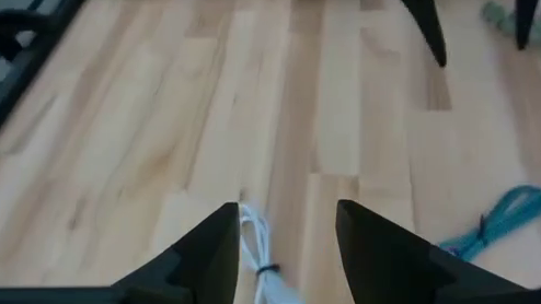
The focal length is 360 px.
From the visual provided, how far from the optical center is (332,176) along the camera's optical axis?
1.054ft

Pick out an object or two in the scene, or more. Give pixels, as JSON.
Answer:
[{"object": "teal cable", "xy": [497, 223]}, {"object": "white cable", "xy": [267, 282]}]

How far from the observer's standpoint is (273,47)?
0.426 metres

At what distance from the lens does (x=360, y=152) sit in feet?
1.091

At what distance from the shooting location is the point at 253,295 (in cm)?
27.1

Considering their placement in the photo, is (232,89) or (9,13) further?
(9,13)

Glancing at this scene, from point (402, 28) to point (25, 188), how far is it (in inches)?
17.68

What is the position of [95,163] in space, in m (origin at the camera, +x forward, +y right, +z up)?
(0.357, -0.181, -0.012)

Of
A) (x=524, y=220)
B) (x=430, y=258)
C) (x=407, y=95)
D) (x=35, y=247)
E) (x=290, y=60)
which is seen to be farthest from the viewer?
(x=290, y=60)

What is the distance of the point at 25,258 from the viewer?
1.011ft

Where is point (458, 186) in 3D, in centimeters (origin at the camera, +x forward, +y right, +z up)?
(30.4, 15.8, -2.9)

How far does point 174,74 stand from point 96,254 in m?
0.219

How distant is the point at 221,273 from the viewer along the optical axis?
0.076 metres

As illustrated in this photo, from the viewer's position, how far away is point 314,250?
11.25 inches

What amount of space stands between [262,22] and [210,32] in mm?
67

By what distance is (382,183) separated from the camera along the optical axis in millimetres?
313

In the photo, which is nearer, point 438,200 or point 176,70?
point 438,200

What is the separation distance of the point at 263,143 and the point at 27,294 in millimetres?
317
